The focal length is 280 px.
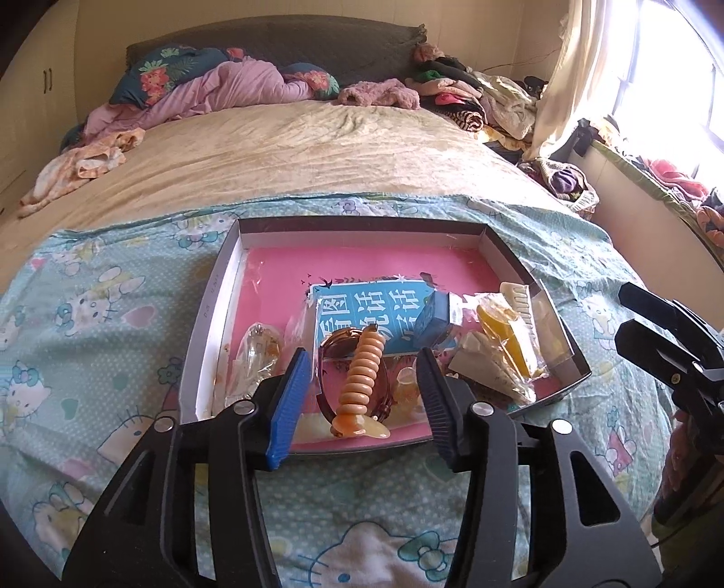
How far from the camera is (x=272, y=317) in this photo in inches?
8.84

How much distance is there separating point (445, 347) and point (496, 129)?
170.7 cm

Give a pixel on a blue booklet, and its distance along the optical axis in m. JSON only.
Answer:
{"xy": [362, 312], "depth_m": 0.236}

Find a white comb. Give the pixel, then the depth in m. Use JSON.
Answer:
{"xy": [516, 294], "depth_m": 0.217}

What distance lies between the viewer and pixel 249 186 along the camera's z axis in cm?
40.2

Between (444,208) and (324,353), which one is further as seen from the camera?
(444,208)

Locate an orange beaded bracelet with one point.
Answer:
[360,376]

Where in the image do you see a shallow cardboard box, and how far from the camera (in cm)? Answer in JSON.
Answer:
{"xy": [213, 312], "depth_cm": 19.5}

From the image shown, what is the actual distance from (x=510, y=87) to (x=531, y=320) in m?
1.90

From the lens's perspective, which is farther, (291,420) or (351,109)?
(351,109)

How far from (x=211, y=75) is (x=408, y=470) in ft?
4.89

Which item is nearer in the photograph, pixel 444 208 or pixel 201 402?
pixel 201 402

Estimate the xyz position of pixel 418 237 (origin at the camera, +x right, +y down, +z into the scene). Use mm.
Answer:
(67, -59, 317)

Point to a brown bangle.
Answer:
[326,385]

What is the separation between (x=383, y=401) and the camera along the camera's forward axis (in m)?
0.17

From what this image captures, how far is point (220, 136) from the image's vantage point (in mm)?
630

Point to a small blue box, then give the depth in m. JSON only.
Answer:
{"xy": [432, 319], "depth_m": 0.191}

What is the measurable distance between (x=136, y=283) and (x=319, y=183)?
304mm

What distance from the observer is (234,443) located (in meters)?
0.06

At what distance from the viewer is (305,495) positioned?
0.13 meters

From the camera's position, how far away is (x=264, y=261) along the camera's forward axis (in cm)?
27.4

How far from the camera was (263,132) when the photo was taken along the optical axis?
2.147 ft

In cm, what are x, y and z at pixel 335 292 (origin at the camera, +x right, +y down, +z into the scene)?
(-2.4, 0.4, 25.3)
